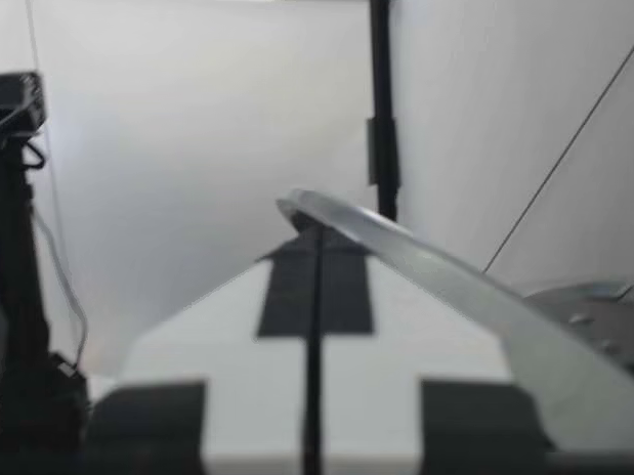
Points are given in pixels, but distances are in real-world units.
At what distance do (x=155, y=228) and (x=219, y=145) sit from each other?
0.487ft

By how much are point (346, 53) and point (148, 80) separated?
24.9 centimetres

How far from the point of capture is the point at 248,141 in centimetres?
79.7

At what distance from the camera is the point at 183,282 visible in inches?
34.44

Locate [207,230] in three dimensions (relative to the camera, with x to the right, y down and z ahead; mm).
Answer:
(-142, -9, 848)

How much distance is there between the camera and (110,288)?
902 mm

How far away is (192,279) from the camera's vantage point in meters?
0.872

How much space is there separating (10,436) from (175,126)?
1.345ft

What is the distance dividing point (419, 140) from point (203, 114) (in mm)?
279

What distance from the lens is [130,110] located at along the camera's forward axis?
817 millimetres

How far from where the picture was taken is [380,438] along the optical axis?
0.196ft

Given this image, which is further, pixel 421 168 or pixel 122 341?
pixel 122 341

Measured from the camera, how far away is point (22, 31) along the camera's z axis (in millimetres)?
818

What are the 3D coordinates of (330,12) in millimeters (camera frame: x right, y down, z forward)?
(15, -251, 731)

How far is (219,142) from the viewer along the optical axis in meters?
0.806

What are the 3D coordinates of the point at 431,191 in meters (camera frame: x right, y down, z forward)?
(0.118, -0.047, 0.674)

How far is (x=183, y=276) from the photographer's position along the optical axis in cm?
87.3

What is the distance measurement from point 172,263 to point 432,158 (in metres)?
0.392

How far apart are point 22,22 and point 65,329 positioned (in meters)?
0.417
